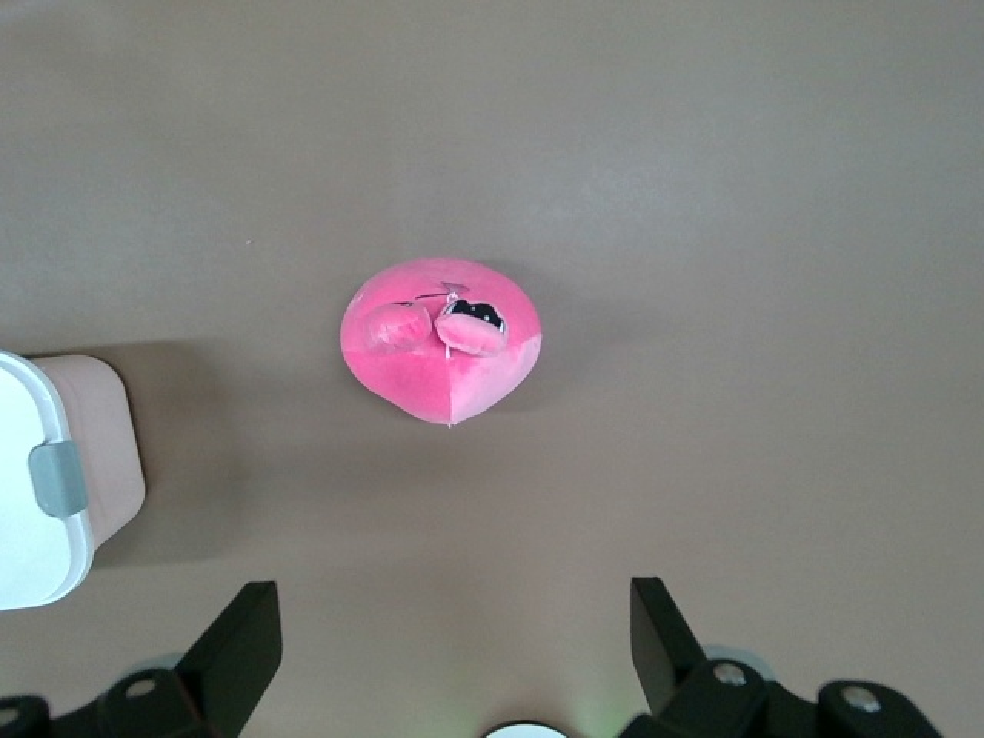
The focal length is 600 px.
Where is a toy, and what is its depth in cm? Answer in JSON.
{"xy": [438, 331], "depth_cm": 46.8}
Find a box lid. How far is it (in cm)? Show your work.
Location: (46, 537)
Endpoints: (46, 377), (46, 603)
Size in pixels = 603 - 377 = 226 px
True size: about 20.8 cm
Depth = focal length * true size / size in pixels = 600 * 20.8 / 226 = 55.2 cm
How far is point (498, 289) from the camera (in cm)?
53.9
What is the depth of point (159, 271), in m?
0.633
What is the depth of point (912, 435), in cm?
64.9
